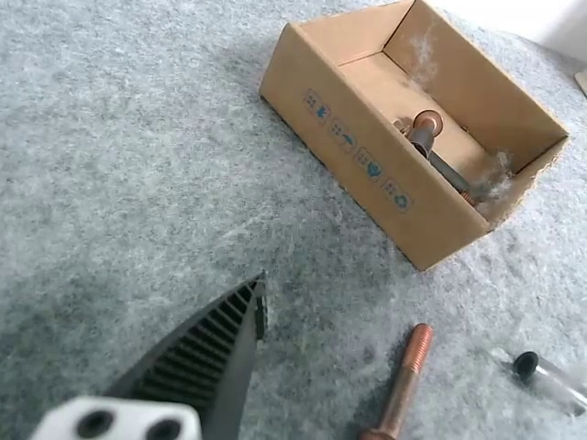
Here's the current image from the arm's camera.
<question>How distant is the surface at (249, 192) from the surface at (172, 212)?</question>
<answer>0.04 meters</answer>
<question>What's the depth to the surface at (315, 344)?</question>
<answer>0.19 meters</answer>
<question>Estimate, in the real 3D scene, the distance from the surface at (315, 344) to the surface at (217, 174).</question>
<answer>0.10 meters</answer>
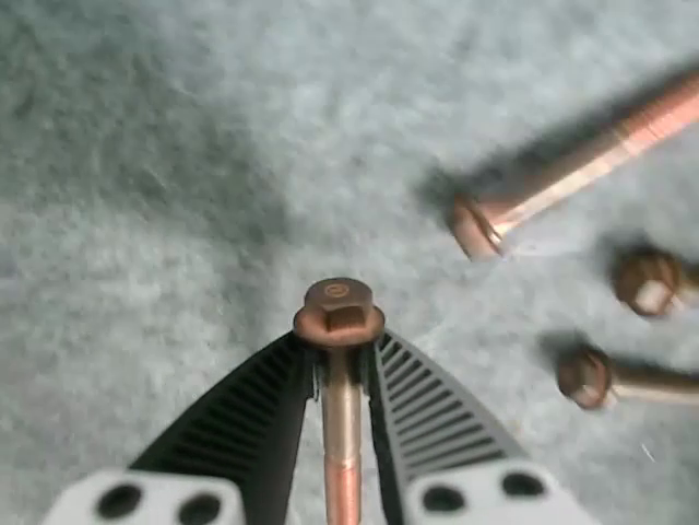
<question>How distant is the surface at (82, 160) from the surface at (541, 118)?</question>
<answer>0.12 meters</answer>
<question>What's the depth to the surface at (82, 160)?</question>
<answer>0.13 meters</answer>
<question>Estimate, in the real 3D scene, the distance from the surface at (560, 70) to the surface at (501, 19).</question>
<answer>0.02 meters</answer>
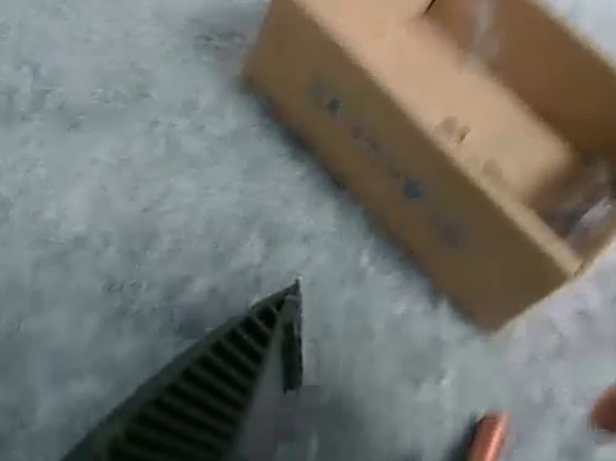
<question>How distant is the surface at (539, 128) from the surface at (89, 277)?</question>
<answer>0.22 meters</answer>
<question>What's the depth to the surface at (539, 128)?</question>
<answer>0.31 meters</answer>
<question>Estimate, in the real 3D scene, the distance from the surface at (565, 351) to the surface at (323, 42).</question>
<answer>0.14 meters</answer>
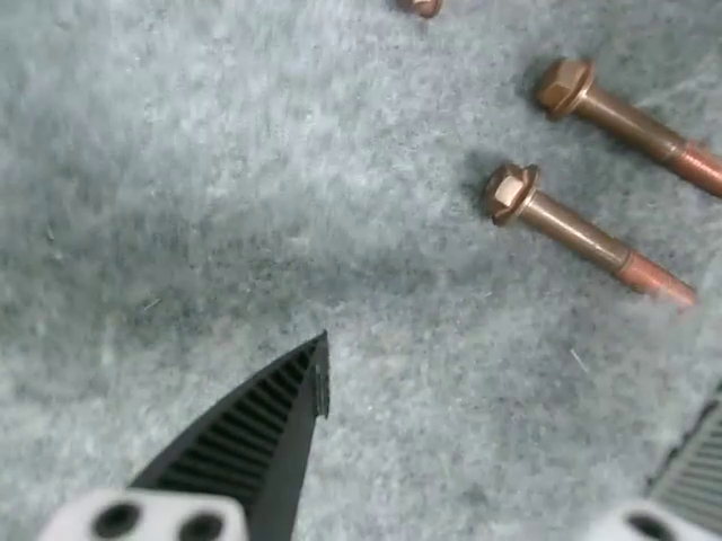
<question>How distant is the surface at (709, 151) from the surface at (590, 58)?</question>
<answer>0.05 meters</answer>
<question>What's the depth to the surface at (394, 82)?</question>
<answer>0.16 meters</answer>
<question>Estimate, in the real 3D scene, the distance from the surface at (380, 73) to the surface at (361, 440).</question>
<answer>0.11 meters</answer>
